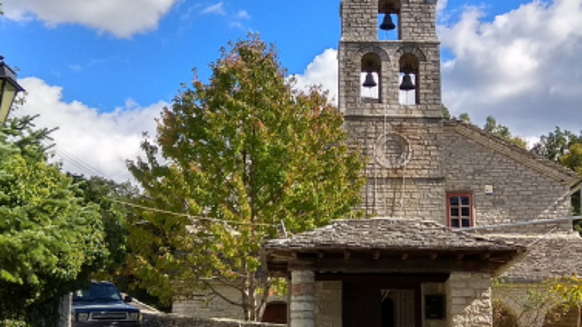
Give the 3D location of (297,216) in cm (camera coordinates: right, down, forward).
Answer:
(18, 145, 2205)

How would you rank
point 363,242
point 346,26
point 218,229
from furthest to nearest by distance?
1. point 346,26
2. point 218,229
3. point 363,242

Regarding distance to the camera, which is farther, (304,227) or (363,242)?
(304,227)

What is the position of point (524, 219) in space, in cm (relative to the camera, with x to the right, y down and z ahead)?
(823, 199, 2819)

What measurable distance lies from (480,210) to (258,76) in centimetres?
1020

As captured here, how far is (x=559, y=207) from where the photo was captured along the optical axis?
1108 inches

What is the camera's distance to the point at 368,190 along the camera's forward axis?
27.1 metres

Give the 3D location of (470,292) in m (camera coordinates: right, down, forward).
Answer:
(3.35, 2.41, 14.94)

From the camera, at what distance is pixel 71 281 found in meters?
10.4

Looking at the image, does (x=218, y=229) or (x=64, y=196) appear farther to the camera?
(x=218, y=229)

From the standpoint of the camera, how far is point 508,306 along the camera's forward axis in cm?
2347

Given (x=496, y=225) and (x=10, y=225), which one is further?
(x=496, y=225)

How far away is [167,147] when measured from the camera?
23.4 meters

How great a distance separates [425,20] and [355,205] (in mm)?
6588

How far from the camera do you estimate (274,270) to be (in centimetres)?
1731

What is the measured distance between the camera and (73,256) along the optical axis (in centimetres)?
857

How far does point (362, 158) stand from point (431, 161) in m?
2.50

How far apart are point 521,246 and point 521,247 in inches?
5.4

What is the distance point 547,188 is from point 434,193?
431 cm

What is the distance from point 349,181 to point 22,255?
57.5 feet

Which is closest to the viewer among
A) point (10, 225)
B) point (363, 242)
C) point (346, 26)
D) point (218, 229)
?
point (10, 225)

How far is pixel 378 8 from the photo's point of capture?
2641 cm

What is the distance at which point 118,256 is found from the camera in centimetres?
1238
